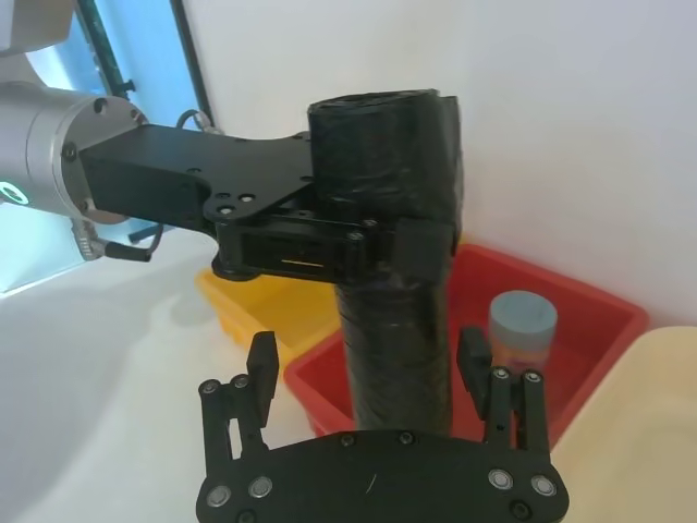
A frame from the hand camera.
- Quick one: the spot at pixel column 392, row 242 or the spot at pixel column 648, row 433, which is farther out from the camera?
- the spot at pixel column 648, row 433
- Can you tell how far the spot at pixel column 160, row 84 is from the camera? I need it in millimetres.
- approx. 1167 mm
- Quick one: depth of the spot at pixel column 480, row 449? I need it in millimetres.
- approx. 106 mm
